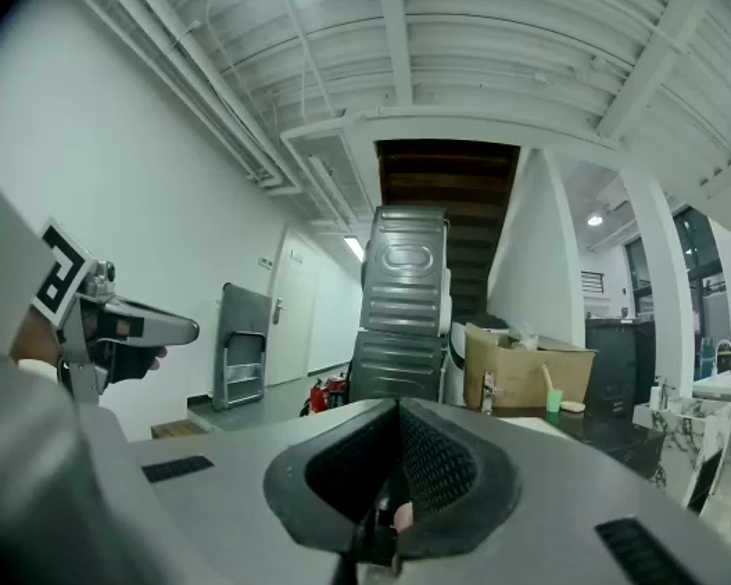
Is the surface at x=525, y=355 located more distant from the camera compared to the surface at x=414, y=320? no
I'm trying to figure out if the surface at x=408, y=286 or the surface at x=291, y=280 is closer to the camera. Which? That's the surface at x=408, y=286.
What's the camera's distance to the surface at x=329, y=365 (cm)? Round it. Somewhere near 395 cm.
Tell me the distance from the viewpoint to the surface at x=386, y=350. Use cm. Round it. About 117 cm from the camera.
How much distance separates the camera from the surface at x=340, y=214 (cm)? Round it. Around 283 cm.
Tell me the distance between the surface at x=329, y=365 and the surface at x=414, y=320. Use cm. Round it. 320 cm or so.
